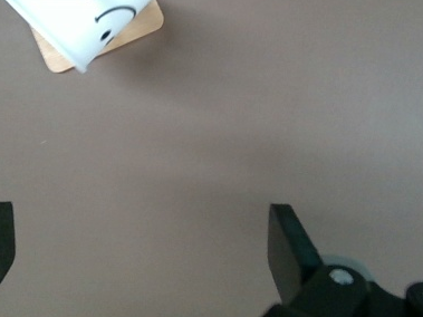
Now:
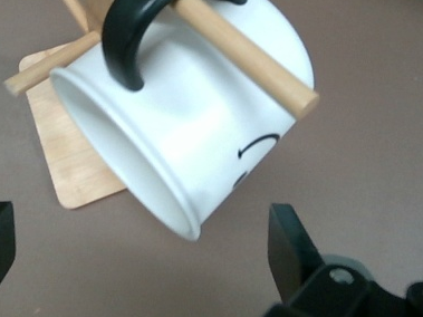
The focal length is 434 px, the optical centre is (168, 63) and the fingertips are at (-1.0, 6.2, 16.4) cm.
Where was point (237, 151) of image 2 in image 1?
[94, 18]
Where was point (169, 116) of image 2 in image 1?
[47, 2]
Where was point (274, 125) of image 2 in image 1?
[118, 1]
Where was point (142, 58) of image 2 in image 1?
out of view
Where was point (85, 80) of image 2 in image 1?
out of view
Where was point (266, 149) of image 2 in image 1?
[121, 15]
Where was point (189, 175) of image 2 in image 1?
[67, 38]
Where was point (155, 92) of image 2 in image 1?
out of view
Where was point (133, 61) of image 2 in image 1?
out of view
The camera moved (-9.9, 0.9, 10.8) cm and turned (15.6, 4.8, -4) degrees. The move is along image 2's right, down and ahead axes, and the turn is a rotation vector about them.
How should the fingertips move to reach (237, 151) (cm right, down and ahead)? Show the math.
Match in image 1: (94, 18)
Lens distortion: small
Corrected for the turn = (94, 18) rotated by (-15.6, -4.8, 4) degrees = (54, 131)
Disparity in x = 54 - 237 = -183 px
Pixels from centre = 54 - 168 = -114 px
Depth = (focal length * move right - pixels from centre * move ahead) / disparity = (434 * (-9.9) - (-114) * 10.8) / (-183) = (-4296.6 - (-1231.2)) / (-183) = -3065.4 / (-183) = 16.8 cm
Right of the camera = (x - centre x) * depth / focal length = (237 - 168) * 16.8 / 434 = 2.7 cm
Down from the camera = (y - centre y) * depth / focal length = (151 - 63) * 16.8 / 434 = 3.4 cm
From the fingertips = (right, down, depth) - fingertips = (2.7, 3.4, 16.8) - (-1.0, 6.2, 16.4) = (3.7, -2.8, 0.4) cm
Between the fingers? no
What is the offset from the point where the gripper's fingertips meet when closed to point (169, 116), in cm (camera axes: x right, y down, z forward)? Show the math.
Match in image 1: (47, 2)
Lens distortion: small
Corrected for the turn = (47, 2) rotated by (-15.6, -4.8, 4) degrees = (8, 111)
Disparity in x = 8 - 169 = -161 px
Pixels from centre = 8 - 168 = -160 px
Depth = (focal length * move right - pixels from centre * move ahead) / disparity = (434 * (-9.9) - (-160) * 10.8) / (-161) = (-4296.6 - (-1728)) / (-161) = -2568.6 / (-161) = 16.0 cm
Right of the camera = (x - centre x) * depth / focal length = (169 - 168) * 16.0 / 434 = 0.0 cm
Down from the camera = (y - centre y) * depth / focal length = (116 - 63) * 16.0 / 434 = 2.0 cm
From the fingertips = (right, down, depth) - fingertips = (0.0, 2.0, 16.0) - (-1.0, 6.2, 16.4) = (1.0, -4.2, -0.4) cm
Between the fingers? no
